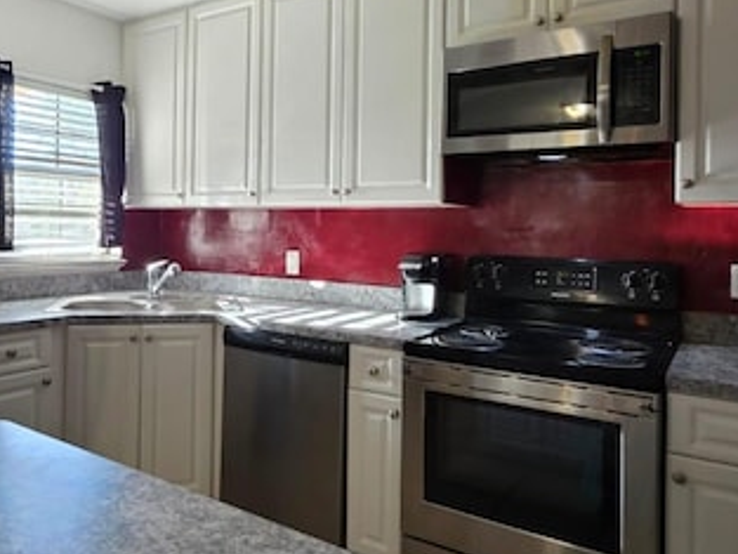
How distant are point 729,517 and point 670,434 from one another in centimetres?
23

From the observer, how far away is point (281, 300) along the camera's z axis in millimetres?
3291

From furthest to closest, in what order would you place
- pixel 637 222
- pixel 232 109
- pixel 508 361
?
pixel 232 109 → pixel 637 222 → pixel 508 361

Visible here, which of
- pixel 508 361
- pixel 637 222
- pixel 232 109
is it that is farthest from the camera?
pixel 232 109

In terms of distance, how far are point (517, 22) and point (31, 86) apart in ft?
7.73

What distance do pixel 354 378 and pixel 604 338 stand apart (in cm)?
88

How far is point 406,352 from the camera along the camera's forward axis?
224 centimetres

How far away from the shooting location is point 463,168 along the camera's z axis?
2.65 meters

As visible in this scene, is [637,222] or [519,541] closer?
[519,541]

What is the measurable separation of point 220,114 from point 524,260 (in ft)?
5.33

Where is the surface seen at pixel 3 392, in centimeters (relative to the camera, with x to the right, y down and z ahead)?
(-138, 43, 231)

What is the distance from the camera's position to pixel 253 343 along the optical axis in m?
2.60

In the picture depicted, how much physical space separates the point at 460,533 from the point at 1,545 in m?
1.71

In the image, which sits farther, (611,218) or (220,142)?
(220,142)

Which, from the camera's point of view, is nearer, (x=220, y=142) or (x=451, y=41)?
(x=451, y=41)

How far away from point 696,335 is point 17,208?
2.99 meters

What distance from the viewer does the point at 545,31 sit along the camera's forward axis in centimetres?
225

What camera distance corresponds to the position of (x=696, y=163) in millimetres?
2114

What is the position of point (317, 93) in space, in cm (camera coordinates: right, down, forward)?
(-24, -83, 281)

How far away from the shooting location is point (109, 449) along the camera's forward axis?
2643mm

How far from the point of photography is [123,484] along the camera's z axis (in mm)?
891

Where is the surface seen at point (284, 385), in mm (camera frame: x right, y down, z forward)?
(-346, 416, 2522)

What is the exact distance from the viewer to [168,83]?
3.30 meters
